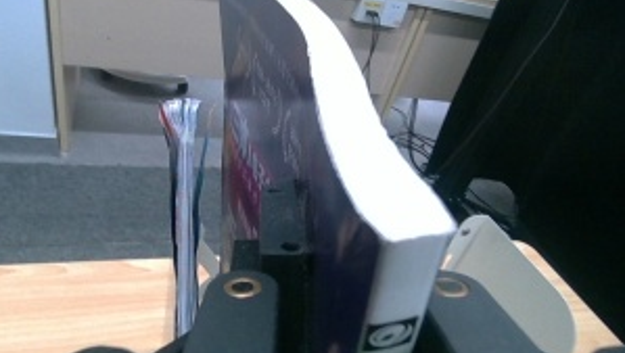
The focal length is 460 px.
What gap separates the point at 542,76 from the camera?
4.779 feet

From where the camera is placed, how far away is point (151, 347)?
419 millimetres

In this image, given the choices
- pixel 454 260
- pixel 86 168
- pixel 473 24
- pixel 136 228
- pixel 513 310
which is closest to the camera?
pixel 513 310

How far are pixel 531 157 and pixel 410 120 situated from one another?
64.5cm

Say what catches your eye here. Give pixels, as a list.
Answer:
- book (339, 180)

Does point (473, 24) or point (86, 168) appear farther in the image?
point (473, 24)

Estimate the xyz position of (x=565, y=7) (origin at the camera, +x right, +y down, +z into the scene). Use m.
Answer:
(0.692, -0.466, 1.327)

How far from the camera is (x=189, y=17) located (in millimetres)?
1364

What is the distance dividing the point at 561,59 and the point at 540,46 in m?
0.09

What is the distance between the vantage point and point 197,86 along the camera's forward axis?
2093mm

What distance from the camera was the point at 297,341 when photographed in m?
0.08

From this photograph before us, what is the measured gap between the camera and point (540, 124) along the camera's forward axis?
5.156ft

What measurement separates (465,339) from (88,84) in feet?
6.96

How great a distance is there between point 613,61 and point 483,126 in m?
0.38

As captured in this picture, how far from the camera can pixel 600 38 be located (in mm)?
1382

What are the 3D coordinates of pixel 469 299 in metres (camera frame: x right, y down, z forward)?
(0.024, 0.019, 0.072)

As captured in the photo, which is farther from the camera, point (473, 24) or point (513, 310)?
point (473, 24)

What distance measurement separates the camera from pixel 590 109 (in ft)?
4.72
